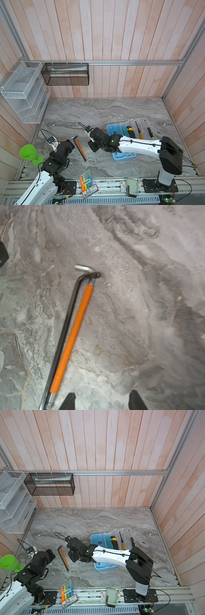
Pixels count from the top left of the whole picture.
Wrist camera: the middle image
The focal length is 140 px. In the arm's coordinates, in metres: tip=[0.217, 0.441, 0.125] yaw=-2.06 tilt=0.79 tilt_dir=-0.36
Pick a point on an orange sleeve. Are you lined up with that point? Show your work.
Orange sleeve: pixel (71, 339)
Where the gripper would land if lowered vertically: (107, 382)
Offset right in the picture: about -0.052 m
Offset up in the picture: about 0.057 m
Picture right, in the arm's axes = (cos(yaw), sin(yaw)) = (cos(-2.06), sin(-2.06)) = (-0.470, -0.883)
Picture up, in the arm's axes = (-sin(yaw), cos(yaw)) = (0.883, -0.470)
Move = offset right * picture right + offset up * picture up = -0.052 * (-0.470, -0.883) + 0.057 * (0.883, -0.470) = (0.075, 0.019) m
New position = tip + move = (0.217, 0.441) + (0.075, 0.019) = (0.292, 0.460) m
Distance to move = sqrt(0.075^2 + 0.019^2) = 0.077 m
Lined up (within 0.02 m)? 0.077 >= 0.02, so no
